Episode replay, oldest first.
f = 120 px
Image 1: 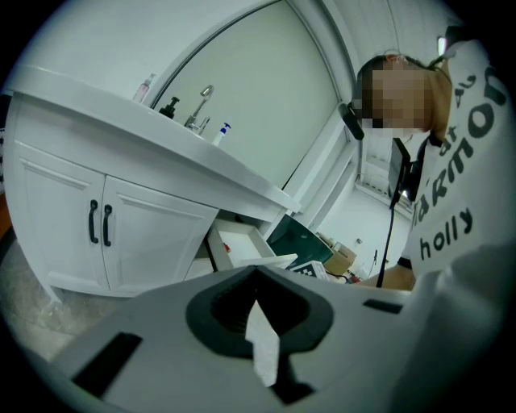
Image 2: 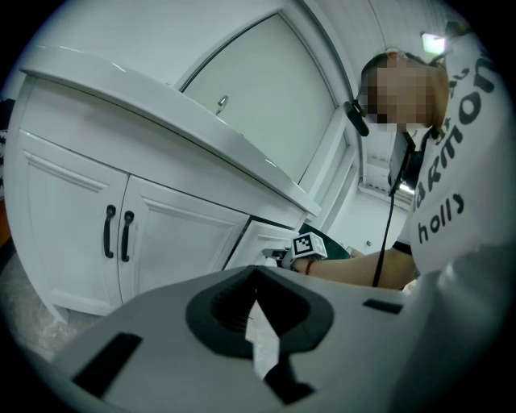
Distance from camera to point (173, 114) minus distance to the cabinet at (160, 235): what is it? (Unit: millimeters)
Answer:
Depth difference is -88mm.
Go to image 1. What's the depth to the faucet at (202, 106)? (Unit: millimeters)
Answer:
It's about 445mm away.
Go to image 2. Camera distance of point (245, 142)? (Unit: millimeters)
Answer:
Point (245, 142) sits about 206mm away.
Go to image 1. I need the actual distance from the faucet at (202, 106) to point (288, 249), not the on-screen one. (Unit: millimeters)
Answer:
Around 1176mm, point to point.
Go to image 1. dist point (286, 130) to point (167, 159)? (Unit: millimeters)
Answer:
That's roughly 1258mm.
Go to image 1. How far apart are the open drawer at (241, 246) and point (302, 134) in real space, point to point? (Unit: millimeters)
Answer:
Roughly 1428mm.
